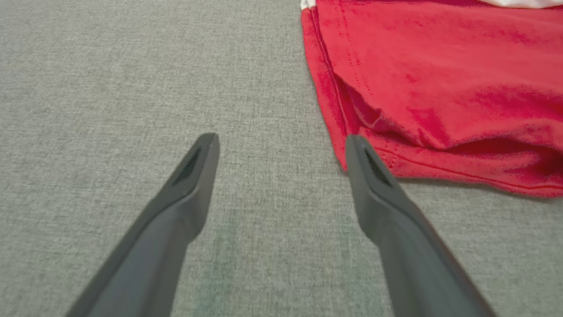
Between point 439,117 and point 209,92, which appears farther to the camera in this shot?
point 209,92

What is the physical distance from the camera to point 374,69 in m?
0.171

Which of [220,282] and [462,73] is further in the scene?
[462,73]

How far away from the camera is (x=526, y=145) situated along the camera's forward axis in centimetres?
14.4

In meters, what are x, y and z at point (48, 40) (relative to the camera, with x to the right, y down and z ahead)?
(-0.154, -0.078, 0.196)

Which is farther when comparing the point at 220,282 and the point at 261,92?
the point at 261,92

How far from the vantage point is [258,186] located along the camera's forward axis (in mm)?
142

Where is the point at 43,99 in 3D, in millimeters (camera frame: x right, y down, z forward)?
(-130, -32, 165)

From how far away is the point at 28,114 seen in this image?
0.159 meters

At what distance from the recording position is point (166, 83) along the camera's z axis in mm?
174

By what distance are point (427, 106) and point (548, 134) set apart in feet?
0.170

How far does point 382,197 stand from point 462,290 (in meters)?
0.025

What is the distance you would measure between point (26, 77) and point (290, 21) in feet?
0.551

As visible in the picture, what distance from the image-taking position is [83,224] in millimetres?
129

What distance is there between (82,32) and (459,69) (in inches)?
9.25

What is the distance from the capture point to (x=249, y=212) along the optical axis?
13.6cm

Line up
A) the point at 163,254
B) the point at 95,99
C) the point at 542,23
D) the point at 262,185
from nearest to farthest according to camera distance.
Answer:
the point at 163,254
the point at 262,185
the point at 95,99
the point at 542,23

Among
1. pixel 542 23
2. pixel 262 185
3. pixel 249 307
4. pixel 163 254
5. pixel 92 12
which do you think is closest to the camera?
pixel 163 254

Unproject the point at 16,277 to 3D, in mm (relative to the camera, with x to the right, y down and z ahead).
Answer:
(-100, 45, 118)

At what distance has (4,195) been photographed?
0.134 metres

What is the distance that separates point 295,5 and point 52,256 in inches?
8.23

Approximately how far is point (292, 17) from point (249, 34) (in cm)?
3.7

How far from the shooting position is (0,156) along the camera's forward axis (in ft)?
0.474
